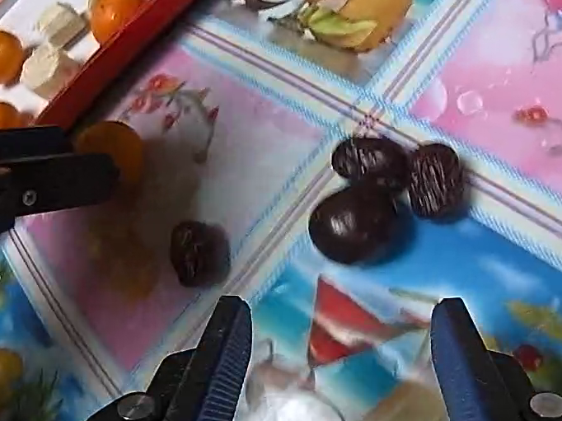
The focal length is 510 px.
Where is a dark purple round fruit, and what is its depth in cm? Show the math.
Location: (354, 224)
Edge pixels: (315, 245), (395, 205)
Span in pixels = √((395 - 315)² + (245 - 205)²) = 89 px
Real span ≈ 3.0 cm
Distance = focal length · real span / span in pixels = 510 · 3.0 / 89 = 17.2 cm
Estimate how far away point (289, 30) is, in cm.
23.6
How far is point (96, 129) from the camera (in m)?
0.21
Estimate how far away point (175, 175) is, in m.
0.22
